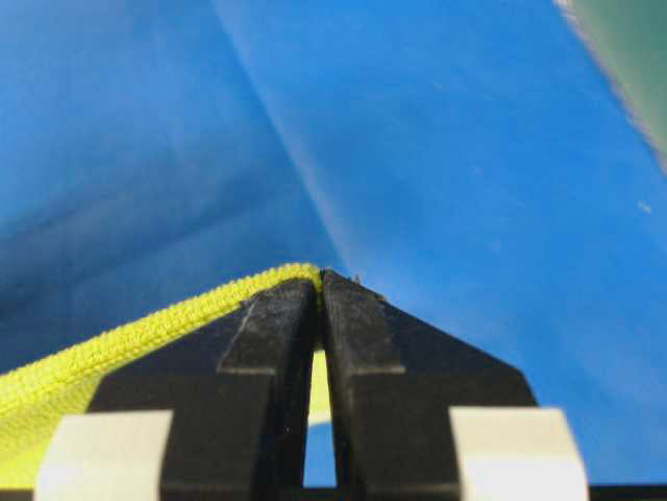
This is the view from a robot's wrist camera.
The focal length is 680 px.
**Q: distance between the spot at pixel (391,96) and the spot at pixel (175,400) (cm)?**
27.1 cm

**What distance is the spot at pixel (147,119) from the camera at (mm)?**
313 mm

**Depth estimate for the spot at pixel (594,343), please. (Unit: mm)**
308 mm

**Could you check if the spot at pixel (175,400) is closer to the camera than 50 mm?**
No

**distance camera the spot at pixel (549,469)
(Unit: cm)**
7.7 cm

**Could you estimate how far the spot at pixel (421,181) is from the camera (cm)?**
32.0 cm

